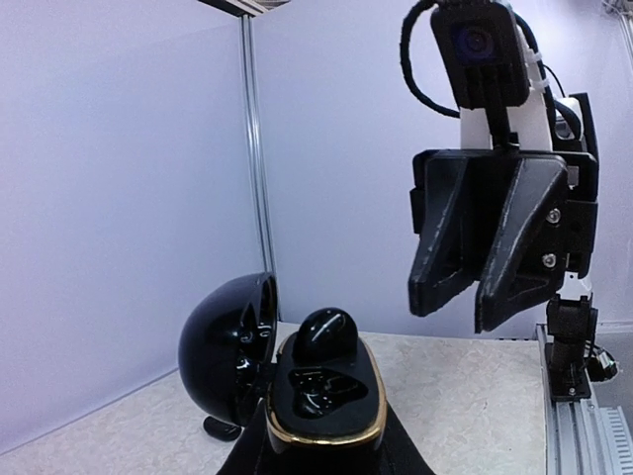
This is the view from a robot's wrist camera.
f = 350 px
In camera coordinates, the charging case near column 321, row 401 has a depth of 2.6 inches.
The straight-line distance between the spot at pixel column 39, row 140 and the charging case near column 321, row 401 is 26.7 inches.
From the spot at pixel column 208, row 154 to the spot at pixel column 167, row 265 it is 11.8 inches.
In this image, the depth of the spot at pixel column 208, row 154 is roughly 33.3 inches.
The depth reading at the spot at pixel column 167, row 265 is 28.9 inches.
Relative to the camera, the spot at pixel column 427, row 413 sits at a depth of 18.5 inches.
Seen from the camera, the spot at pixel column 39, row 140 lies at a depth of 18.6 inches.
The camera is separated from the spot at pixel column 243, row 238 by 37.7 inches.
